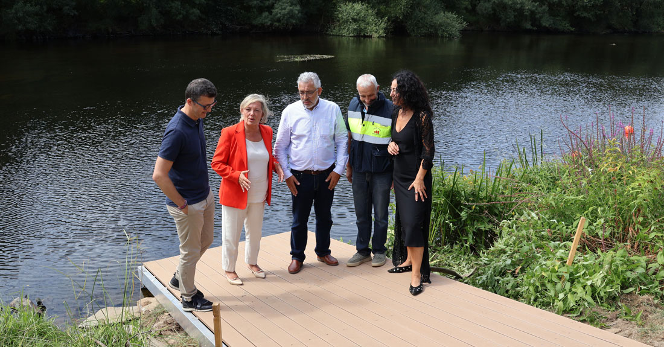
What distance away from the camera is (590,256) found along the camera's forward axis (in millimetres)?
4199

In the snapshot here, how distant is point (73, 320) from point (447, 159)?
740 centimetres

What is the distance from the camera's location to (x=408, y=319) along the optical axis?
3635mm

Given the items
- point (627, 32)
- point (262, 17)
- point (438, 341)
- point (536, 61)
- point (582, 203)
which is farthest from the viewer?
point (627, 32)

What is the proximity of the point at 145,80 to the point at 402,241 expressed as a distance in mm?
15888

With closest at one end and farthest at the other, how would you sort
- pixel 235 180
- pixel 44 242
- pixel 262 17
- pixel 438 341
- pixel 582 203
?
pixel 438 341 → pixel 235 180 → pixel 582 203 → pixel 44 242 → pixel 262 17

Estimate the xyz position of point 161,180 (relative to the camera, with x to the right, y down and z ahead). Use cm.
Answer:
(-105, 4, 337)

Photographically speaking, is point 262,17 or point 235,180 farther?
point 262,17

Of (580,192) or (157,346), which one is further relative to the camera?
(580,192)

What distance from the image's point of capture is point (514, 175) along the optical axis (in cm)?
638

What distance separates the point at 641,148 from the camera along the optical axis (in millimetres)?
5457

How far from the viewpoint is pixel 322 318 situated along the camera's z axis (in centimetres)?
371

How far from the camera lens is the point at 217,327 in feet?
9.09

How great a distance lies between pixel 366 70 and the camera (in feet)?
66.8

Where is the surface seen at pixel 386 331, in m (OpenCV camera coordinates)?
(0.34, 1.00, 3.50)

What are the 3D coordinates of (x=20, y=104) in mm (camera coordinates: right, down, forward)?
(-8208, -1815, 14484)

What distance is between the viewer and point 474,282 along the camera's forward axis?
4.74 metres

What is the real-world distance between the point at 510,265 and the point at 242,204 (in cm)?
234

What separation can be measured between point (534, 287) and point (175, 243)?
14.8 ft

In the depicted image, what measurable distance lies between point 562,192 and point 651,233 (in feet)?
3.41

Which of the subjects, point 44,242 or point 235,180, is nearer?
point 235,180

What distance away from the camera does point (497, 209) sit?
5520 millimetres

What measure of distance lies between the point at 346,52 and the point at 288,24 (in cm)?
1066
